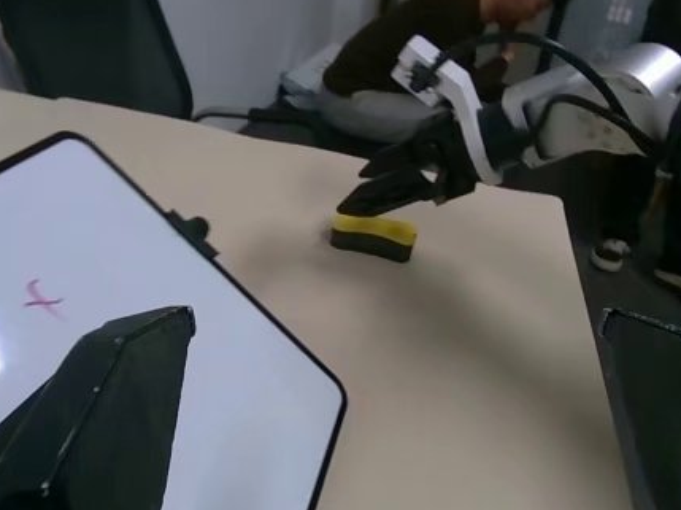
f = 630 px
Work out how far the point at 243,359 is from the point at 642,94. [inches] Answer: approx. 10.3 inches
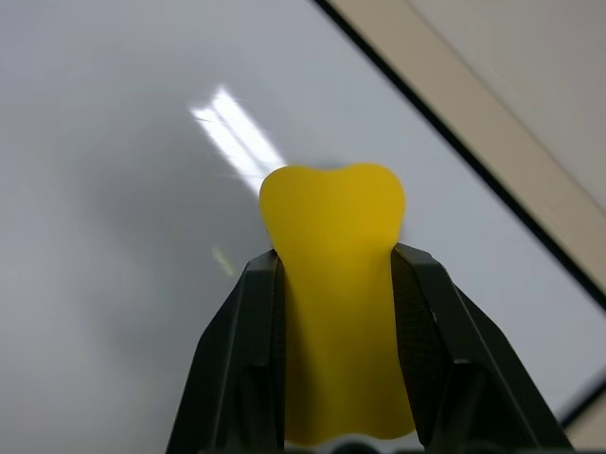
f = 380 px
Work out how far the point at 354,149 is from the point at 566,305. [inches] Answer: approx. 3.1 inches
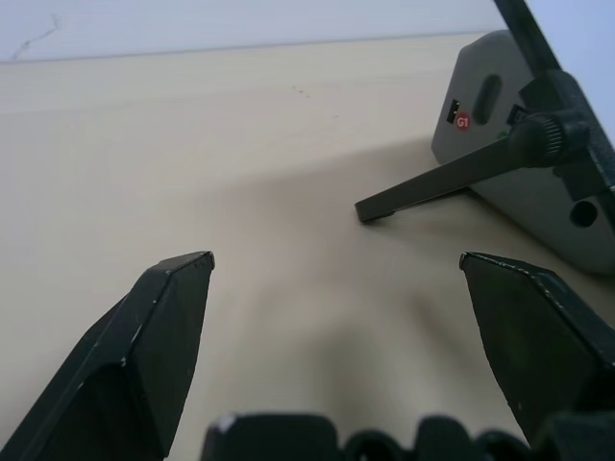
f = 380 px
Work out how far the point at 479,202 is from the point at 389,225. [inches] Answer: approx. 2.2 inches
